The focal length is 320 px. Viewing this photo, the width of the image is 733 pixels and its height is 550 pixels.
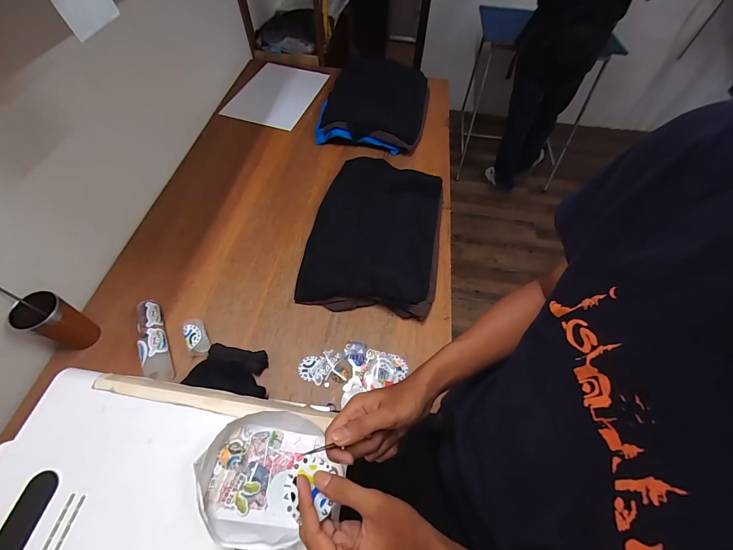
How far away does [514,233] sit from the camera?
2.05 m

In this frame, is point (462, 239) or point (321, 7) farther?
point (462, 239)

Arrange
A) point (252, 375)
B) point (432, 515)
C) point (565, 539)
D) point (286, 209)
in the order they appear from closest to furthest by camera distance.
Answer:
point (565, 539)
point (432, 515)
point (252, 375)
point (286, 209)

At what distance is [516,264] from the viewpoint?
6.326ft

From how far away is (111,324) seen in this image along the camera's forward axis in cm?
79.1

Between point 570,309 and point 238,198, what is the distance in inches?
37.93

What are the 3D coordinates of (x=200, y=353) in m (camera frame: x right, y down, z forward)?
(-0.377, 0.178, 0.735)

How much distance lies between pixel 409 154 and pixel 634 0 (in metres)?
1.28

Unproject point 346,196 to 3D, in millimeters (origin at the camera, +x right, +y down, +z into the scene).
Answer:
(-62, -245, 1015)

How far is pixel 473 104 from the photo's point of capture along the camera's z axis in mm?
2506

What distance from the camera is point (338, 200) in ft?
3.30

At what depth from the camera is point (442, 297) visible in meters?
0.84

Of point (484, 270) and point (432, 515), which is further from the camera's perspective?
point (484, 270)

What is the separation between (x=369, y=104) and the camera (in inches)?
54.88

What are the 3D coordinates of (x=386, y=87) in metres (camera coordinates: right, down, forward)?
(0.085, -0.793, 1.366)

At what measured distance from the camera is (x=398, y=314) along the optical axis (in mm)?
813

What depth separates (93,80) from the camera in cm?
91.2

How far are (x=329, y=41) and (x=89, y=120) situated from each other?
1065mm

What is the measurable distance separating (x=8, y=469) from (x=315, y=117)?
3.849 ft

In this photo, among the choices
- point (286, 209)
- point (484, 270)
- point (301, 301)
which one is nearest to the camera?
point (301, 301)

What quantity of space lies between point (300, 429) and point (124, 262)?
2.283 ft

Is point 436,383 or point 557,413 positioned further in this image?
point 436,383

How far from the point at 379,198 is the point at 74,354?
86.9 centimetres
